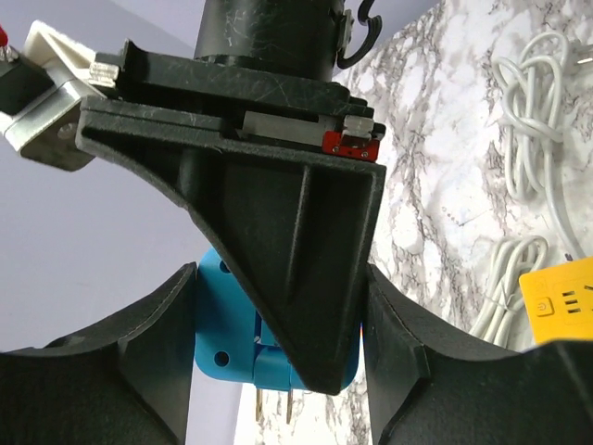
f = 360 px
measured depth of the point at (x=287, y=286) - 126 mm.
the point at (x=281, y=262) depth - 126 mm.
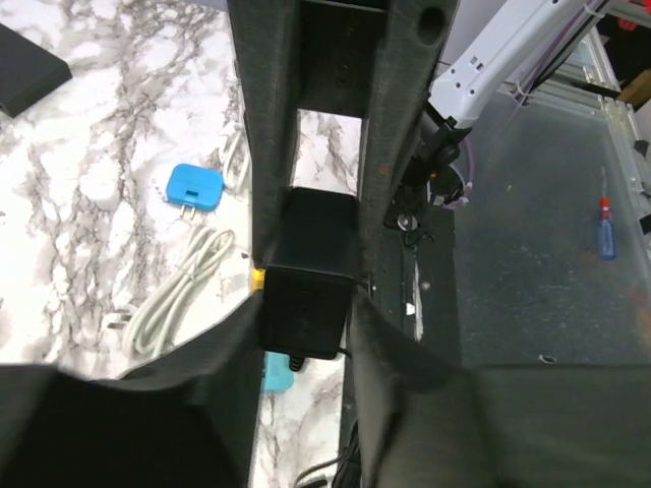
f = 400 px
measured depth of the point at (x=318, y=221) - 129 mm.
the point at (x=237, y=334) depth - 99 mm.
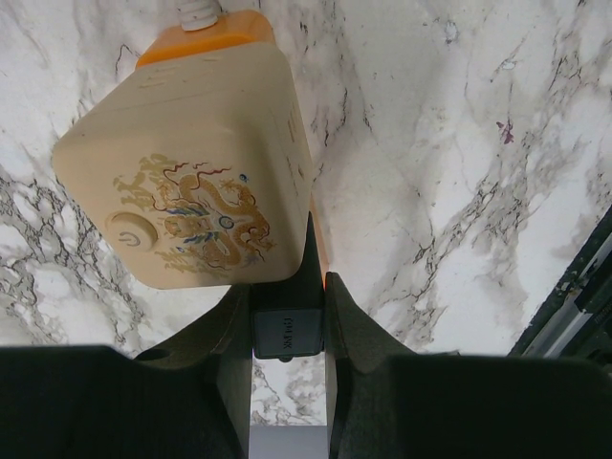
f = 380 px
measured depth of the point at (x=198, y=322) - 94 mm.
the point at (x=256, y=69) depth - 100 mm.
